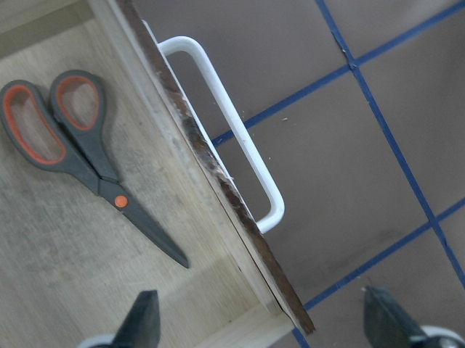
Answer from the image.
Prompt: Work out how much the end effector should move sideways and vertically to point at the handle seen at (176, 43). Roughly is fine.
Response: left: 55 mm, then up: 145 mm

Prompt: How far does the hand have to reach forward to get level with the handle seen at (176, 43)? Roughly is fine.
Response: 103 mm

